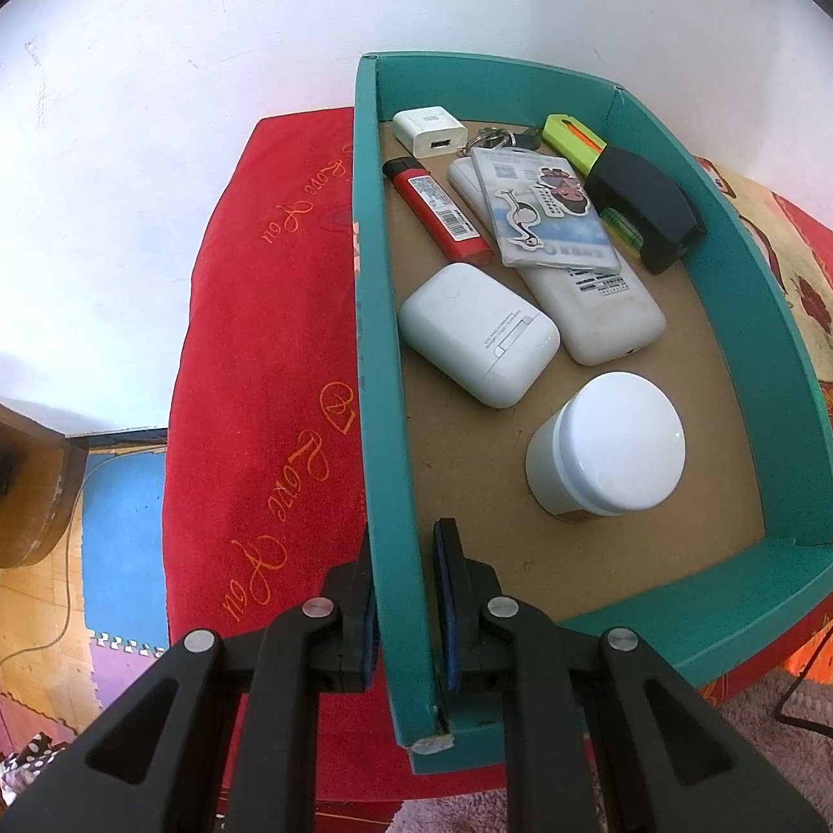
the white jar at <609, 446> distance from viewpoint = 9.1 centimeters
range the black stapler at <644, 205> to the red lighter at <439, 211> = 10.9 centimeters
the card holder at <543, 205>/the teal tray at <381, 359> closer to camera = The teal tray
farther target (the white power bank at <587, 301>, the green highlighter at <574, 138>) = The green highlighter
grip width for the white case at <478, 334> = 5.1 centimeters
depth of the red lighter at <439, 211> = 15.9 centimeters
